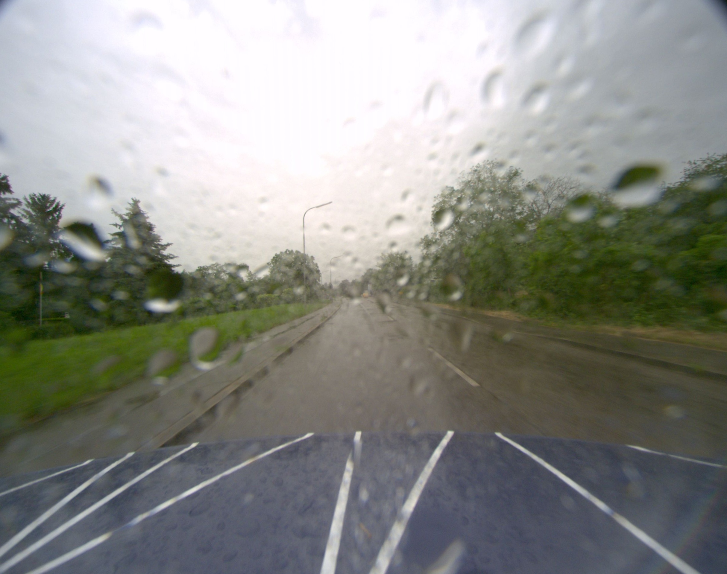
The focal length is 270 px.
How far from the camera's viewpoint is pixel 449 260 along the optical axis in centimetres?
3751

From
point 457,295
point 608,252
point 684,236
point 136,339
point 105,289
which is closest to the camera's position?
point 136,339

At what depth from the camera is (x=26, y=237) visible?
30.1 metres

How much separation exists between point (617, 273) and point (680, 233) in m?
38.0

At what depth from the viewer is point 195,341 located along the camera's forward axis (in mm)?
8134

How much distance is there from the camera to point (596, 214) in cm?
1234

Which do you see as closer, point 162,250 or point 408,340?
point 408,340

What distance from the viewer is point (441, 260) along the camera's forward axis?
3821 centimetres

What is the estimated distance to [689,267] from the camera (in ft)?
25.5

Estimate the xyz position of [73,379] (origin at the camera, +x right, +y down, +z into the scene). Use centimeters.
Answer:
(-509, 163, 464)

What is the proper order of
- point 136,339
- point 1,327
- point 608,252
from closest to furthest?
point 136,339, point 608,252, point 1,327

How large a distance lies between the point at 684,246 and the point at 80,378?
51.5 meters

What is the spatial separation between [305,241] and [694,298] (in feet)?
66.9

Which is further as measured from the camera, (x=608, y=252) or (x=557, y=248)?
(x=557, y=248)

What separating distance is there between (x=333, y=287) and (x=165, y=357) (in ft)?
154

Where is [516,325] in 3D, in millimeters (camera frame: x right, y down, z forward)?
(6466, 1655, 11606)

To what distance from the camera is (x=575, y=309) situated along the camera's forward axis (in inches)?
469

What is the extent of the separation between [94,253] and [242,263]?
5806 cm

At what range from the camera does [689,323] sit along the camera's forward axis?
7467 millimetres

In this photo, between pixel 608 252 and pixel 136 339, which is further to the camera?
pixel 608 252

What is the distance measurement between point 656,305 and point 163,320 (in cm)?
2833

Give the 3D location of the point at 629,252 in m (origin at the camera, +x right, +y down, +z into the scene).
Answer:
(9.33, -1.19, 9.77)

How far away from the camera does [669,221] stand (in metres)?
36.9
